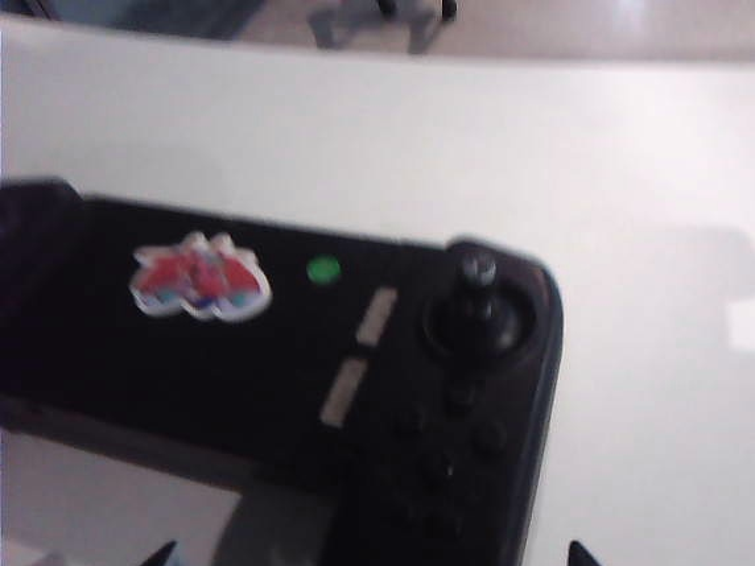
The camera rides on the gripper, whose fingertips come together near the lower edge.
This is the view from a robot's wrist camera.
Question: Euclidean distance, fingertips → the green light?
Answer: 10.4 cm

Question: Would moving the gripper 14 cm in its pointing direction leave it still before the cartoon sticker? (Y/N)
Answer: N

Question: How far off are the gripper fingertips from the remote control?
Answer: 5.7 cm

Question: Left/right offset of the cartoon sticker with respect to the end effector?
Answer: 6.3 cm left

